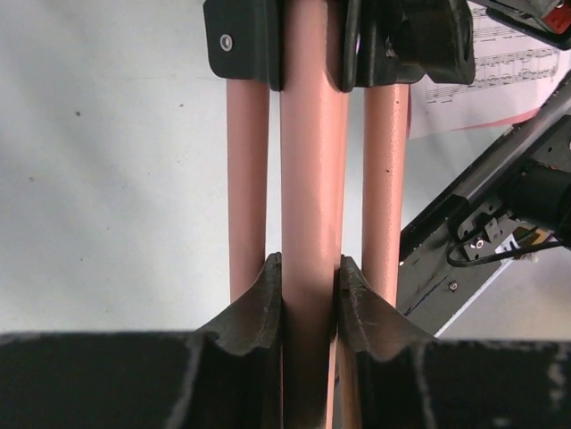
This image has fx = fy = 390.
Input: Give me the depth of the spot at pixel (219, 251).
Output: 12.2 inches
Input: depth of the spot at pixel (533, 57)
Output: 14.3 inches
Input: More than 4 inches between the camera and the spot at pixel (244, 331)?
Output: no
Input: Between the spot at pixel (483, 72) and the spot at pixel (297, 347), which is nearer the lens?
Output: the spot at pixel (297, 347)
